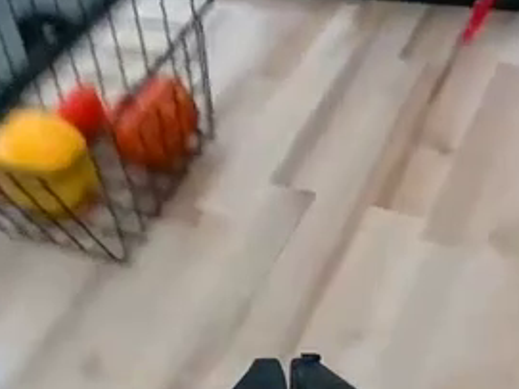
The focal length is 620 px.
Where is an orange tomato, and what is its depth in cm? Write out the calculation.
Position in the image: (157, 117)
Edges: (125, 160), (190, 94)
Size in the image = √((190 − 125)² + (160 − 94)²) = 93 px
Real size ≈ 7.6 cm
Depth = focal length × real size / size in the image = 620 × 7.6 / 93 = 50.7 cm
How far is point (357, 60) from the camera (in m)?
0.589
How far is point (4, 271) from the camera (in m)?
0.509
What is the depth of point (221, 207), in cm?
50.2
